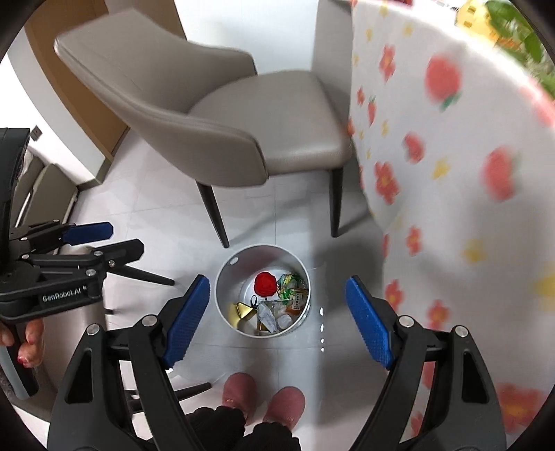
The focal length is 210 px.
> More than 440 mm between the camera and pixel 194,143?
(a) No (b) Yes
(a) No
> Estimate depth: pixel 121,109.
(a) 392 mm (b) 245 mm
(b) 245 mm
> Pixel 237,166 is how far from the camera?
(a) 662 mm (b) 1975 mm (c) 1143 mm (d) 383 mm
(d) 383 mm
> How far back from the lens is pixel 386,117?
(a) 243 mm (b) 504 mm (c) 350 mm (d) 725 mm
(a) 243 mm
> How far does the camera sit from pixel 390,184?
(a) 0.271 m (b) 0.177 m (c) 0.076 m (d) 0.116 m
(a) 0.271 m
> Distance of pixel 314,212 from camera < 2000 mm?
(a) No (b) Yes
(b) Yes
